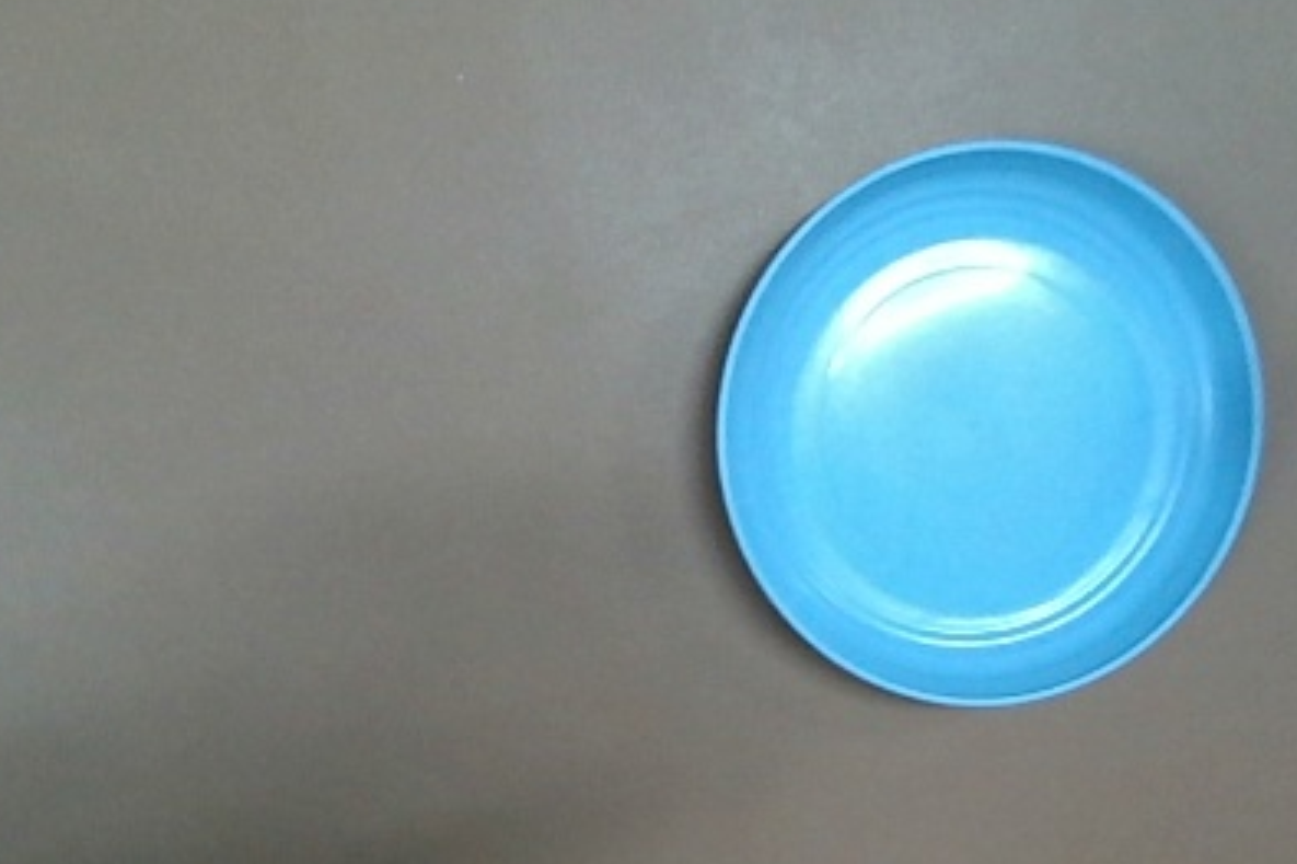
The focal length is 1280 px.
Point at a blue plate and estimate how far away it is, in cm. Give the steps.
Location: (989, 422)
Opposite edges: (989, 142), (989, 704)
Size in the image = 704 - 142 = 562 px
Real size ≈ 19.6 cm
Depth = focal length · real size / size in the image = 1280 · 19.6 / 562 = 44.6 cm
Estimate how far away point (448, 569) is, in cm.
45.3
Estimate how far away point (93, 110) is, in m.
0.413
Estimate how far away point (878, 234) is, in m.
0.443
